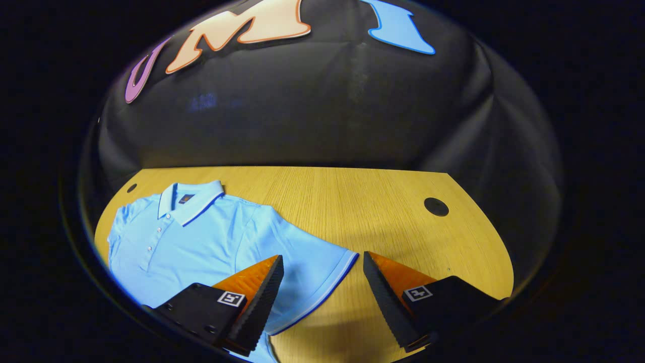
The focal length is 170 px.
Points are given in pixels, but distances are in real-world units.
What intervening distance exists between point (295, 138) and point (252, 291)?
325mm

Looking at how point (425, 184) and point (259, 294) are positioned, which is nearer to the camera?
point (259, 294)

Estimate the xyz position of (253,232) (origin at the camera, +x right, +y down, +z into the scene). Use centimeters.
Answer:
(-9.8, 7.5, 20.4)

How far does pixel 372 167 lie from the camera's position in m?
0.40

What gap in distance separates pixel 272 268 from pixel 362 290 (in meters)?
0.11

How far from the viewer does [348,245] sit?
198mm

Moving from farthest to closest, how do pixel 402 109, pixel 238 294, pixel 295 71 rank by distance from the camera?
pixel 402 109 > pixel 295 71 > pixel 238 294

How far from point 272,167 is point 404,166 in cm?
34.8

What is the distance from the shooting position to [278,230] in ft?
0.69

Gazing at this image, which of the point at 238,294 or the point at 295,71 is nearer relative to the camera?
the point at 238,294

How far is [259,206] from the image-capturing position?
9.77 inches

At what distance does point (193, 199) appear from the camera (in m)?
0.24

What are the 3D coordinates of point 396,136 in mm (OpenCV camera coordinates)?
(175, -133, 337)

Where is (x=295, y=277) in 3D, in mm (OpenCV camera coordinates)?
(-31, 118, 155)

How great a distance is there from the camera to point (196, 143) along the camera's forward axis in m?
0.31

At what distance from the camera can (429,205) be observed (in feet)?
0.87

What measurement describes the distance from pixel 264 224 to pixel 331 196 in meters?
0.13

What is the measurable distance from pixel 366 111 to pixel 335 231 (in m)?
0.27

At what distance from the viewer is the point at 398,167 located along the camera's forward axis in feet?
1.32

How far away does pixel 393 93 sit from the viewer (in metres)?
0.27

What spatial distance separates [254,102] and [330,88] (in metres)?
0.16

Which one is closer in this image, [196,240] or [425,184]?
[196,240]

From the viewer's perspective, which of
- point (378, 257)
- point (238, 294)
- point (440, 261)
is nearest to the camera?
point (238, 294)
